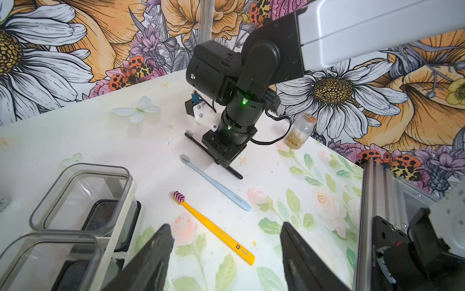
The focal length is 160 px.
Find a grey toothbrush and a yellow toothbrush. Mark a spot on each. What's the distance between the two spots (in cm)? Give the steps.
Grey toothbrush: pixel (238, 200), depth ≈ 33.7 cm
Yellow toothbrush: pixel (246, 255), depth ≈ 27.5 cm
Offset in the image plane ≈ 6.5 cm
Depth offset = 33.7 − 27.5 = 6.2 cm
Straight-line distance = √(offset in the image plane² + depth offset²) = √(6.5² + 6.2²) = 9.0 cm
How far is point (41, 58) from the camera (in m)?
0.352
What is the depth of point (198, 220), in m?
0.302
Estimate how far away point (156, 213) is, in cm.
29.6
